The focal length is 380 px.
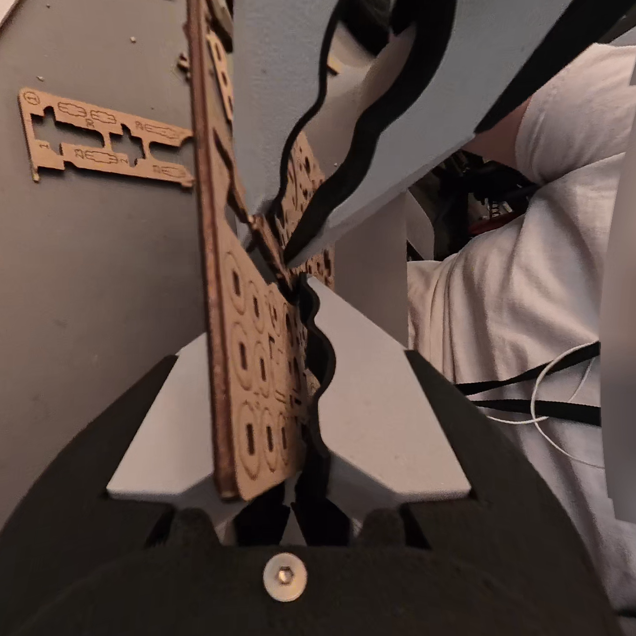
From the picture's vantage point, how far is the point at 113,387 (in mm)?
136

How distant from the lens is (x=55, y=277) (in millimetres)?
129

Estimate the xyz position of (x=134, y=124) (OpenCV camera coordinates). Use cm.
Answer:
(-8.1, -8.4, 15.9)

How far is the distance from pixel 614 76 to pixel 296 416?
36.5 centimetres

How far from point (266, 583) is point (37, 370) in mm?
113

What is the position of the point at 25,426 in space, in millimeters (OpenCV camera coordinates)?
(-94, 34, 115)

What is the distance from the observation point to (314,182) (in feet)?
0.62

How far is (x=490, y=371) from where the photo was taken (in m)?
0.33

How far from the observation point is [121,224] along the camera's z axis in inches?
5.90

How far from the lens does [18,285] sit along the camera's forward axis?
0.12 meters

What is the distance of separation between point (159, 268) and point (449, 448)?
135 mm

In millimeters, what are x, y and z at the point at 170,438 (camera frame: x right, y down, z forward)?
(-29, 24, 72)

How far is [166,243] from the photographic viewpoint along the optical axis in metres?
0.16

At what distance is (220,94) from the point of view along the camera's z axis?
0.09 meters

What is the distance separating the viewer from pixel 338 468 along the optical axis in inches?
2.74

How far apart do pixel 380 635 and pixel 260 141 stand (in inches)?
3.78
